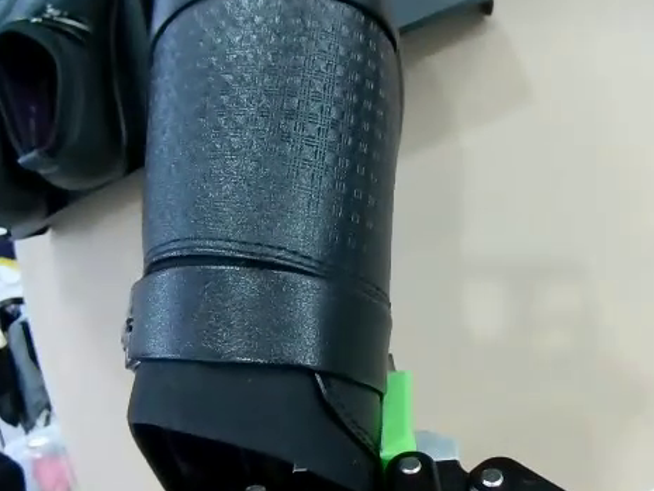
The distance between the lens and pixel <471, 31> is 37 centimetres.
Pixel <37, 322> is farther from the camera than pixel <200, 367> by 39 centimetres.
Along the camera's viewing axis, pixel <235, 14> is 12 centimetres out.
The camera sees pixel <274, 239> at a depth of 11 centimetres.
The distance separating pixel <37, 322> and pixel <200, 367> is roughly 49 centimetres.
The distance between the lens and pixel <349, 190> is 12 centimetres.
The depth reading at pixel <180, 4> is 12 centimetres.
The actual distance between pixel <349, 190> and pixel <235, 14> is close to 5 centimetres.
